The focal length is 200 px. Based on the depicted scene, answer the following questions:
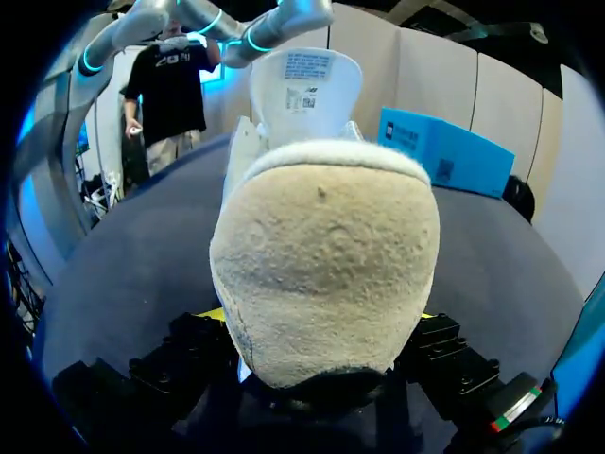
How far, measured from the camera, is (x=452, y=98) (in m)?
1.196

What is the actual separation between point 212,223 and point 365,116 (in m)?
1.697

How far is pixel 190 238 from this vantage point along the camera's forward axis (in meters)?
0.190

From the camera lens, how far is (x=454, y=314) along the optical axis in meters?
0.130

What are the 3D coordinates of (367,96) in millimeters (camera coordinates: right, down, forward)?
(440, -1158, 1360)

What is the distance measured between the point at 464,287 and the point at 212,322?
0.691 feet

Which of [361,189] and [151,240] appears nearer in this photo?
[361,189]

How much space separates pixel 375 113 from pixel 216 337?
1882 millimetres

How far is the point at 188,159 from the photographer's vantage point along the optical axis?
445mm

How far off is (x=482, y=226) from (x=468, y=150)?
0.594ft

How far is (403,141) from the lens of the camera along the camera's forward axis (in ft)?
1.474

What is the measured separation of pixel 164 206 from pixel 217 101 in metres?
1.878

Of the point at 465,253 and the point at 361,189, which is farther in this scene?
the point at 465,253

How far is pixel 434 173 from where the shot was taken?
34.7 cm

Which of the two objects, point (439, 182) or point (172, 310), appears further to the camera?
point (439, 182)

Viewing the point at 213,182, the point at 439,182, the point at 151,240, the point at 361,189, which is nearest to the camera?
the point at 361,189

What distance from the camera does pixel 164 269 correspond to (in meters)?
0.151

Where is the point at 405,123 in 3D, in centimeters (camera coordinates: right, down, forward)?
(23.3, -28.4, 42.4)

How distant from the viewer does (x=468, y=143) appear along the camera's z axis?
0.296m

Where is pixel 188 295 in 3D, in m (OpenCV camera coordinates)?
(-0.104, 0.052, 0.134)

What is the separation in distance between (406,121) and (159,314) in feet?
1.932

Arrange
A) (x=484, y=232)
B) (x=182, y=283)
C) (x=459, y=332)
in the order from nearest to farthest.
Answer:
1. (x=459, y=332)
2. (x=182, y=283)
3. (x=484, y=232)

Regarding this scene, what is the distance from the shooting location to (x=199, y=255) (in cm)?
17.1
